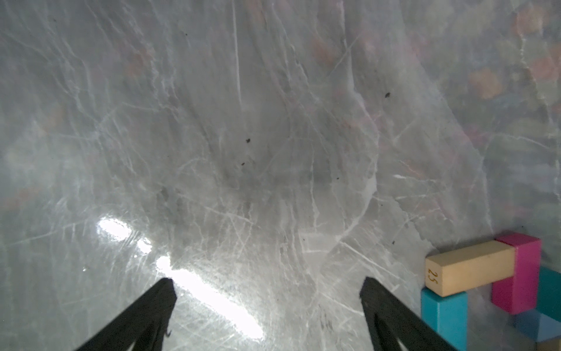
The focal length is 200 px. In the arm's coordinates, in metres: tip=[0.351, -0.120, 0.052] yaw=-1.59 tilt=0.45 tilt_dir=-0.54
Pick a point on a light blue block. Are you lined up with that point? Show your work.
Light blue block: at (443, 311)
Going straight down, the gripper lands at: (259, 250)
Gap right in the image ≈ 0.144 m
Gap up in the image ≈ -0.054 m
Image right, in the arm's axes = (cos(yaw), sin(yaw)) = (cos(-1.59), sin(-1.59)) = (-0.019, -1.000)
Image up, in the arm's axes = (-sin(yaw), cos(yaw)) = (1.000, -0.019)
Move = gap right × image right + gap up × image up = 0.144 × (-0.019, -1.000) + (-0.054) × (1.000, -0.019) = (-0.057, -0.143) m
Goal = tip + move = (0.351, -0.120) + (-0.057, -0.143) = (0.294, -0.263) m
Length of the move = √((-0.057)² + (-0.143)²) = 0.154 m
Lined up (within 0.02 m)? 0.154 ≥ 0.02, so no
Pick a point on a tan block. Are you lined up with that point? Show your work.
Tan block: at (460, 269)
Going straight down, the gripper lands at: (259, 250)
Gap right in the image ≈ 0.157 m
Gap up in the image ≈ -0.023 m
Image right, in the arm's axes = (cos(yaw), sin(yaw)) = (cos(-1.59), sin(-1.59)) = (-0.019, -1.000)
Image up, in the arm's axes = (-sin(yaw), cos(yaw)) = (1.000, -0.019)
Move = gap right × image right + gap up × image up = 0.157 × (-0.019, -1.000) + (-0.023) × (1.000, -0.019) = (-0.026, -0.157) m
Goal = tip + move = (0.351, -0.120) + (-0.026, -0.157) = (0.325, -0.277) m
Length of the move = √((-0.026)² + (-0.157)²) = 0.159 m
Lined up (within 0.02 m)? 0.159 ≥ 0.02, so no
